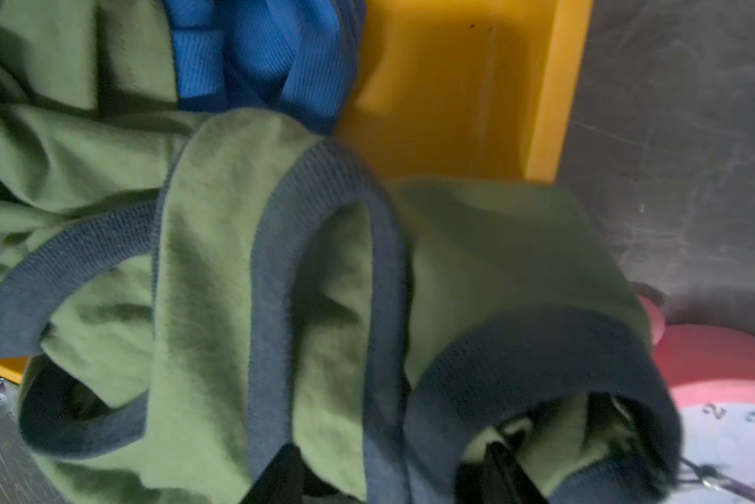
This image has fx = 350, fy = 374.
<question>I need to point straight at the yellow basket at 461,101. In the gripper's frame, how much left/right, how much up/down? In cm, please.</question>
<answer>Move 3.4cm to the right and 7.9cm up.</answer>
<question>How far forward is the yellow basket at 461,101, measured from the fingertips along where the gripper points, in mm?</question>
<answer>About 108mm.</answer>
